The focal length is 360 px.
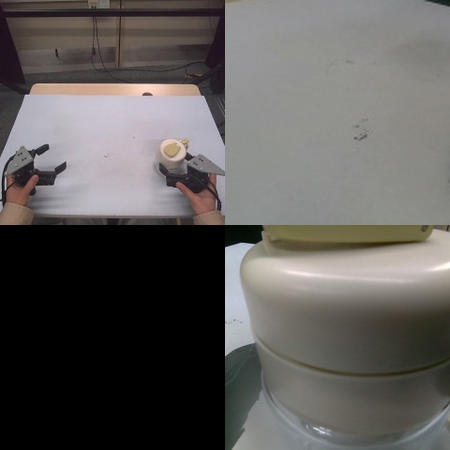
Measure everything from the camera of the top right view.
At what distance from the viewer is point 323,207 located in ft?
0.678

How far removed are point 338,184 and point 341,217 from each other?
0.025 metres

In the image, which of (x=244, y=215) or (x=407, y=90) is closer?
(x=244, y=215)

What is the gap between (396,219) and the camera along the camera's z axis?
21.2cm

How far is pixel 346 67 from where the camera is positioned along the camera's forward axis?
1.207 feet

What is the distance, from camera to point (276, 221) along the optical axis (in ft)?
0.625

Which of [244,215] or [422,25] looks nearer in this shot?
[244,215]

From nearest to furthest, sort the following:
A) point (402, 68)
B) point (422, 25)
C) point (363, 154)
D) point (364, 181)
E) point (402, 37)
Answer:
point (364, 181) → point (363, 154) → point (402, 68) → point (402, 37) → point (422, 25)

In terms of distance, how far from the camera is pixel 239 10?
0.461 meters

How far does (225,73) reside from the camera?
0.312 m

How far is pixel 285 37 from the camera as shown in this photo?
1.338 ft

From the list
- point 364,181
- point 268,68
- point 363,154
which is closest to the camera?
point 364,181

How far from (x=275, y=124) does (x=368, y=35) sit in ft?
0.763

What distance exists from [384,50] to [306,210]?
0.264m

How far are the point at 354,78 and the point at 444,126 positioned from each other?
89 mm

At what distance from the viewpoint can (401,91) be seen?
34.5 centimetres

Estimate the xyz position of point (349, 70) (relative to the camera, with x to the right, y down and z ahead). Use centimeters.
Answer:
(1.0, -4.2, 36.4)

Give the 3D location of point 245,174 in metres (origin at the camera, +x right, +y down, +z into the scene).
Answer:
(-0.055, 0.038, 0.213)

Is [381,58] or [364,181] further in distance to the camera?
[381,58]

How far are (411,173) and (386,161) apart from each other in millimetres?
17

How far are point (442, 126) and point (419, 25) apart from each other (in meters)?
0.255

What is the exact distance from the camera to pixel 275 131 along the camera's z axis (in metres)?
0.256

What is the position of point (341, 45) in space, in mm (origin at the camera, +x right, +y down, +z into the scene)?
(3, -75, 413)
